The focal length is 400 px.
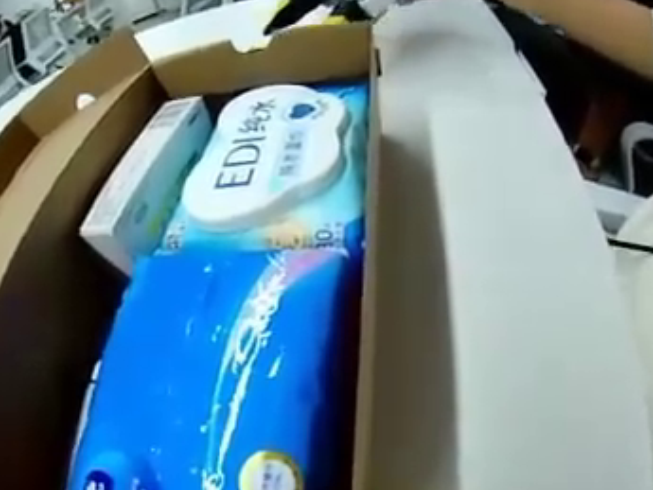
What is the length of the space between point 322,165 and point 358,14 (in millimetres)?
219

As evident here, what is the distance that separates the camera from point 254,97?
228mm

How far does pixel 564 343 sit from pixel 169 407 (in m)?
0.181

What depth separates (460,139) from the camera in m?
0.281

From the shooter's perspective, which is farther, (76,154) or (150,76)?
(150,76)

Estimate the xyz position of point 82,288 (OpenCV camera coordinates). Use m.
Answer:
(-0.127, 0.016, 0.180)

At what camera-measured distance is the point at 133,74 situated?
0.248 m

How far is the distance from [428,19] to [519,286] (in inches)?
16.57

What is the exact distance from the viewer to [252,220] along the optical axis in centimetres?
16.5

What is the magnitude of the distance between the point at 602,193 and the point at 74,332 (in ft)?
1.682

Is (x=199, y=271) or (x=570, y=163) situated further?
(x=570, y=163)

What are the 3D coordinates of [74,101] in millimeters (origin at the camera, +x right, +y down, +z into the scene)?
(-206, -131, 269)

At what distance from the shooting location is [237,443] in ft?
0.348

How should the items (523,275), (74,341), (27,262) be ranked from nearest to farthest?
(27,262), (74,341), (523,275)

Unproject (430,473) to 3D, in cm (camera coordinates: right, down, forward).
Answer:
(4.4, 9.5, 14.4)

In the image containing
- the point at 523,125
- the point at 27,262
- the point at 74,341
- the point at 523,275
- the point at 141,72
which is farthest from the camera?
the point at 523,125

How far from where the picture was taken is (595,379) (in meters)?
0.156

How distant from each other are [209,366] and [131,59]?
24.4 centimetres

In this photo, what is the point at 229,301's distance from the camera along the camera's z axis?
140 mm

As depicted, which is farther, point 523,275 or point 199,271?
point 523,275

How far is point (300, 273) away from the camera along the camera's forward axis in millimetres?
145

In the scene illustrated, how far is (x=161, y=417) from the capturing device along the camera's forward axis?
115 millimetres
